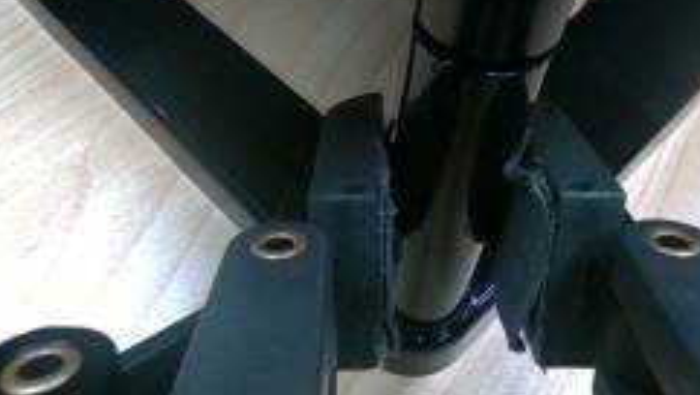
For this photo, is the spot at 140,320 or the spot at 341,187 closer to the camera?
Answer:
the spot at 341,187
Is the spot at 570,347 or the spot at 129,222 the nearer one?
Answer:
the spot at 570,347
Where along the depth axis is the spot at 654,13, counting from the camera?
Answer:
7 inches
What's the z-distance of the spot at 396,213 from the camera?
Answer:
4 inches
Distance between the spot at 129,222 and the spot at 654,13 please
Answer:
6 inches
